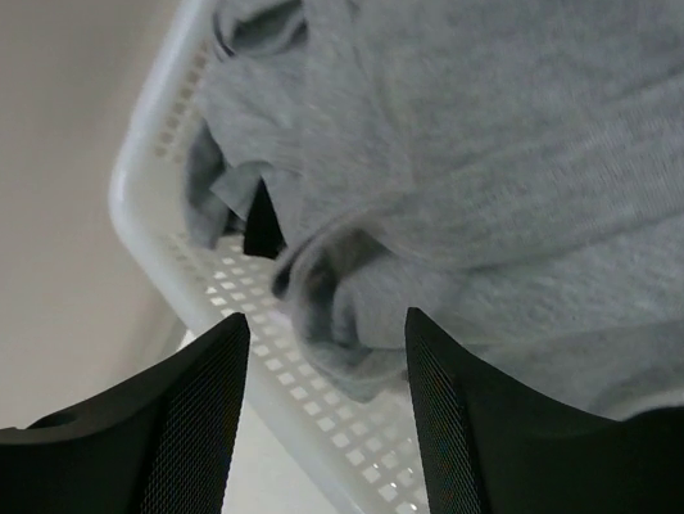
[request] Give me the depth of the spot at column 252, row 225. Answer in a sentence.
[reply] The depth of the spot at column 252, row 225 is 28.9 centimeters.
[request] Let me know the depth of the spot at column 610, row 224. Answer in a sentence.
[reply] The spot at column 610, row 224 lies at roughly 12.3 centimeters from the camera.
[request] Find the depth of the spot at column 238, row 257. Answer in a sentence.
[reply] In camera coordinates, the spot at column 238, row 257 has a depth of 31.2 centimeters.
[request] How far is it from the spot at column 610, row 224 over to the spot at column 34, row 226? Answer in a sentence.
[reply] From the spot at column 610, row 224 to the spot at column 34, row 226 it is 31.9 centimeters.
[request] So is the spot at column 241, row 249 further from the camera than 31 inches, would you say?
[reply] No.
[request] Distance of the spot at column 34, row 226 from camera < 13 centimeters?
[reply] No.
